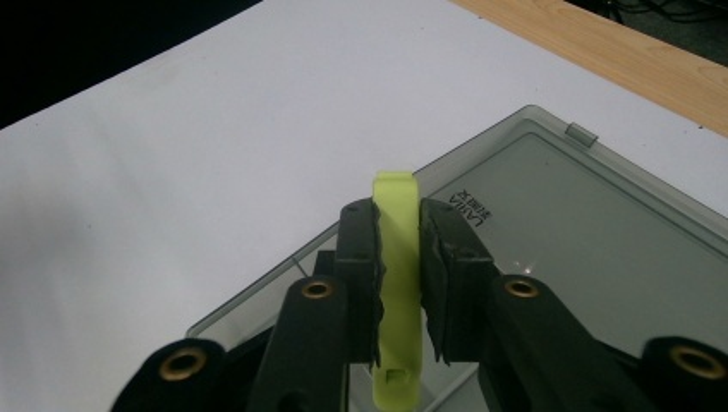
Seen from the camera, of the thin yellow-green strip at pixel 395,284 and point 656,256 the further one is point 656,256.
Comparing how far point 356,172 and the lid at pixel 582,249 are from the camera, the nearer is the lid at pixel 582,249.
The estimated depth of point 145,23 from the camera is 48 cm.
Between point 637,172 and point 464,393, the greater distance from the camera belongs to point 637,172.
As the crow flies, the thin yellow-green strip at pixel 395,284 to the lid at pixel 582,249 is 18 cm.
